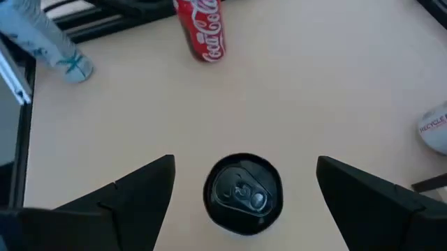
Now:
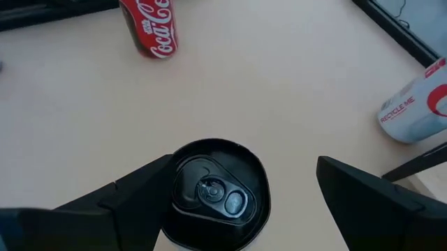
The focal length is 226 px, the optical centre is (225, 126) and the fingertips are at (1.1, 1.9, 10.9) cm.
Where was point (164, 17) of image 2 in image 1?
[215, 29]
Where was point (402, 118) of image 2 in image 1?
[442, 130]
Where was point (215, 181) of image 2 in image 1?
[244, 184]
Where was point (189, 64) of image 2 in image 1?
[235, 68]
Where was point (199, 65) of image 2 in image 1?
[244, 69]
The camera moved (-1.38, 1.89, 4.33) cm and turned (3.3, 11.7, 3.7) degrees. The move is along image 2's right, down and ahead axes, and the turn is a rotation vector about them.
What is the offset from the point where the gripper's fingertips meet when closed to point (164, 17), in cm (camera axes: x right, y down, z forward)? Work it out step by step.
Same point in image 1: (215, 29)
Lens distortion: small
Corrected for the turn = (215, 29) rotated by (-3.3, -11.7, -3.7) degrees = (162, 44)
Disparity in y = 44 - 17 = 27 px
Pixels from centre = 44 - 126 = -82 px
Depth = (focal length * move down - pixels from centre * move ahead) / disparity = (226 * 1.89 - (-82) * 4.33) / 27 = (427.14 - (-355.06)) / 27 = 782.2 / 27 = 29.0 cm
Right of the camera ≈ -7.9 cm
Down from the camera ≈ -14.2 cm
Offset = (right, down, depth) - fingertips = (-7.9, -14.2, 29.0) - (1.1, 1.9, 10.9) = (-9.0, -16.1, 18.1) cm
Would the fingertips close on that exact spot? no
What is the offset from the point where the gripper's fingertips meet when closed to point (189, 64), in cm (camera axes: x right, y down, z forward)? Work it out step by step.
Same point in image 1: (235, 68)
Lens distortion: small
Corrected for the turn = (235, 68) rotated by (-3.3, -11.7, -3.7) degrees = (185, 82)
Disparity in y = 82 - 64 = 18 px
Pixels from centre = 82 - 126 = -44 px
Depth = (focal length * move down - pixels from centre * move ahead) / disparity = (226 * 1.89 - (-44) * 4.33) / 18 = (427.14 - (-190.52)) / 18 = 617.66 / 18 = 34.3 cm
Right of the camera = (x - centre x) * depth / focal length = (189 - 225) * 34.3 / 226 = -5.5 cm
Down from the camera = (y - centre y) * depth / focal length = (64 - 126) * 34.3 / 226 = -9.4 cm
Offset = (right, down, depth) - fingertips = (-5.5, -9.4, 34.3) - (1.1, 1.9, 10.9) = (-6.6, -11.3, 23.4) cm
Would the fingertips close on that exact spot? no
